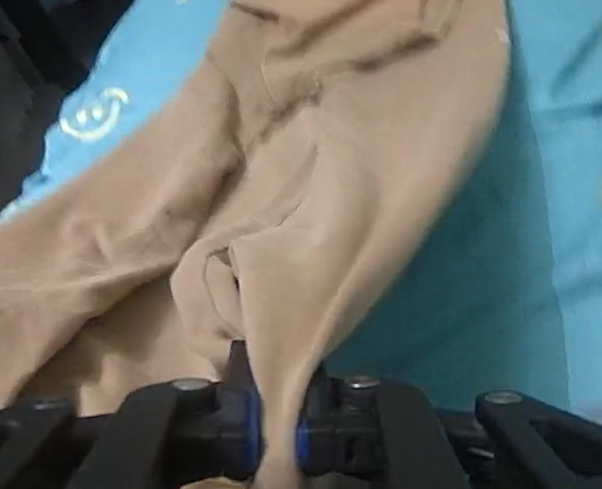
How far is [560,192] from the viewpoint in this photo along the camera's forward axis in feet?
1.290

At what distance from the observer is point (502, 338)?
0.351 metres

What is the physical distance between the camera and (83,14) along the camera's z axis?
156.7 cm

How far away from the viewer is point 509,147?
422 mm

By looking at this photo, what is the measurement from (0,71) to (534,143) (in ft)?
5.411

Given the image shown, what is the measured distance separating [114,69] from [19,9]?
0.512 meters

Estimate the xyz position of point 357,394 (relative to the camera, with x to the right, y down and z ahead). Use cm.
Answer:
(0.9, 2.4, 10.5)

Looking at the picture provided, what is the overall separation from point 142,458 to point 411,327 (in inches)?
12.14

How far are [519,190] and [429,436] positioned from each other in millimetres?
346

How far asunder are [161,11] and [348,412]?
0.702 m

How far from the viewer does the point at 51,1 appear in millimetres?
1296

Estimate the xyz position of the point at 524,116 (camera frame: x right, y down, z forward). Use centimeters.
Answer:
(15.6, -8.7, 43.2)

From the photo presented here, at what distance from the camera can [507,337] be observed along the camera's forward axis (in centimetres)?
35.0

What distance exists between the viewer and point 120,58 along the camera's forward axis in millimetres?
682

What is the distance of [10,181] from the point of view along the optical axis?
1.343 meters

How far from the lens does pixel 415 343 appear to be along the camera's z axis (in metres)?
0.364

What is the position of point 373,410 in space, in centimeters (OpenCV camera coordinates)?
(1.1, 2.5, 9.7)
